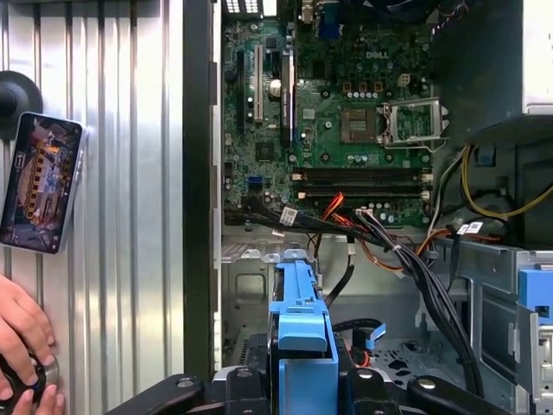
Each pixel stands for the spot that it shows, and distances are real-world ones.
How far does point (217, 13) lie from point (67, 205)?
0.297 m

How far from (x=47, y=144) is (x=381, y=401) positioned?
45.8 centimetres

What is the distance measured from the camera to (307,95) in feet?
1.322

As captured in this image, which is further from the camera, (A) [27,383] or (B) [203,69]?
(A) [27,383]

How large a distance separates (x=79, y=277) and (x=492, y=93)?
488 mm

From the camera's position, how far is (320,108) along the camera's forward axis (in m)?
0.403

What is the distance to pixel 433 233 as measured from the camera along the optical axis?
1.252 feet

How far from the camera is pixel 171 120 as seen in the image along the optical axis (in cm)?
42.1

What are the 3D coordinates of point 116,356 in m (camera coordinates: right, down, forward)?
(-0.198, 0.182, 0.425)

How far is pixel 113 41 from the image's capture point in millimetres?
420

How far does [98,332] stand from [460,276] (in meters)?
0.422

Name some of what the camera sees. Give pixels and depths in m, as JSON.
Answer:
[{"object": "phone", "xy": [39, 181], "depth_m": 0.410}]

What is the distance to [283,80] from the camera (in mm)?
334

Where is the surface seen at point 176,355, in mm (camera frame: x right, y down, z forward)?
(-121, 179, 421)

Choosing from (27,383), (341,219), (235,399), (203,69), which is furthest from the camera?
(27,383)

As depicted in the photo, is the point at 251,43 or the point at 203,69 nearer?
the point at 203,69

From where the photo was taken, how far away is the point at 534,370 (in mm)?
244

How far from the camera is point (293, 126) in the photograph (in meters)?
0.336
